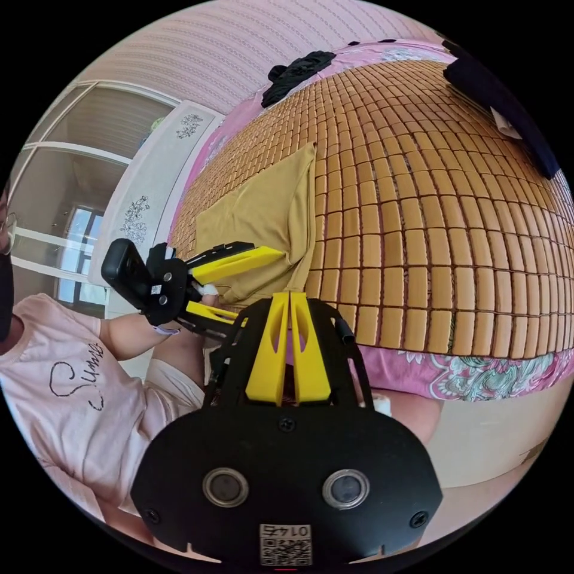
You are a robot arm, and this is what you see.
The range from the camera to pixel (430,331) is 121 mm.
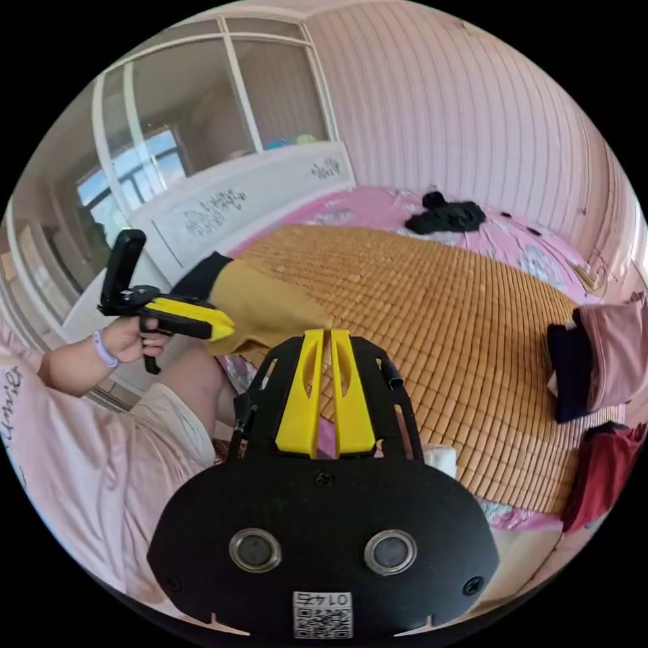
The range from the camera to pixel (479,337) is 409 mm.
